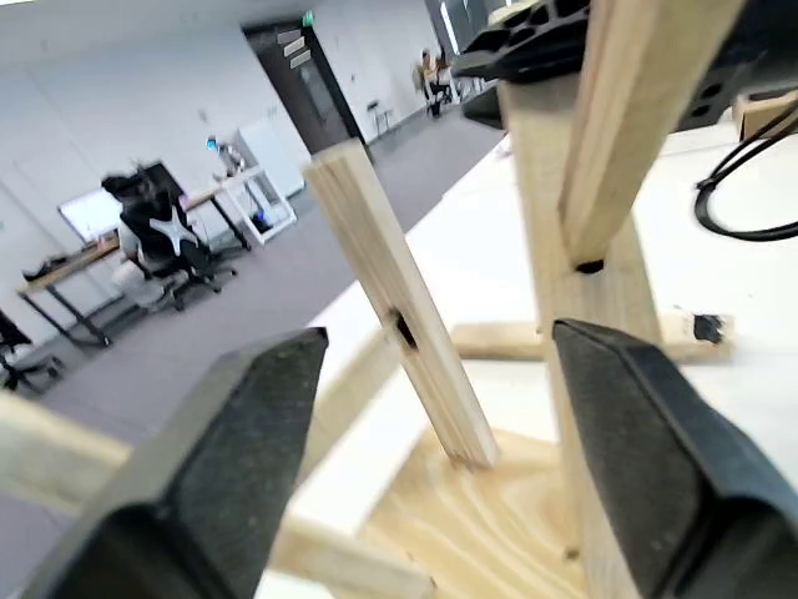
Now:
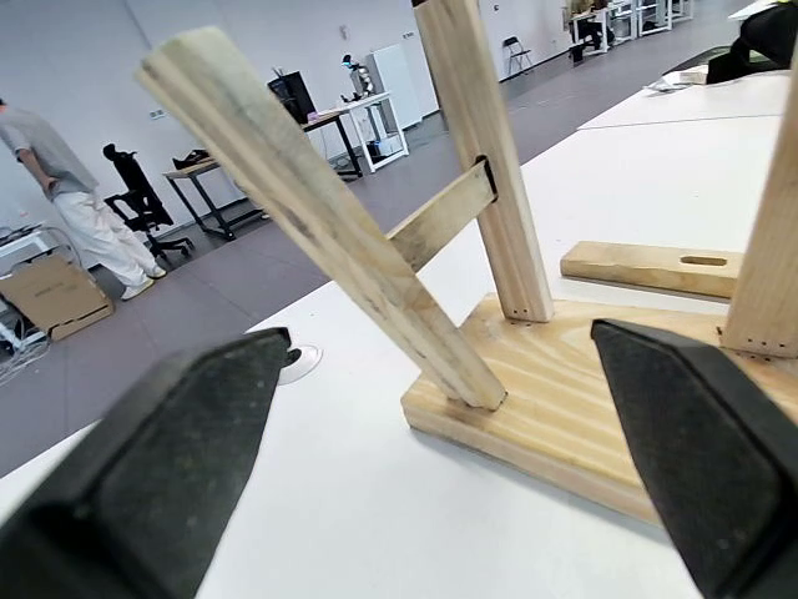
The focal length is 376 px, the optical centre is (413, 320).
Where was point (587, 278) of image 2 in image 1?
[470, 359]
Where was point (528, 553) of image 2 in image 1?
out of view
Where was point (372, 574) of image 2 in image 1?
out of view
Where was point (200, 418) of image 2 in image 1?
on the gripper
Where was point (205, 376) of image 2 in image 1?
on the gripper
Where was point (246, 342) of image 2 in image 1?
on the gripper
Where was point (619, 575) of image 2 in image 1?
out of view
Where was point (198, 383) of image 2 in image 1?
on the gripper
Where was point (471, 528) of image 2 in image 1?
out of view
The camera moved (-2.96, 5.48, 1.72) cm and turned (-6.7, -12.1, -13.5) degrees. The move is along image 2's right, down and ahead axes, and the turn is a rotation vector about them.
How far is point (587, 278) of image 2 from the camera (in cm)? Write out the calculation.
Match in image 1: (470, 359)
Lens distortion: small
Without the rotation = (470, 359) rotated by (6.7, 12.1, 13.5) degrees = (548, 338)
Parallax in y = 338 - 278 = 60 px
Pixels from centre = 338 - 320 = 18 px
Depth = (focal length × move down - pixels from centre × move ahead) / parallax = (376 × 5.48 - 18 × 1.72) / 60 = (2060.48 - 30.96) / 60 = 2029.52 / 60 = 33.8 cm
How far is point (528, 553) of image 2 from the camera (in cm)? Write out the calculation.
Match in image 1: out of view, so can't triangulate
Depth ≈ 18.5 cm
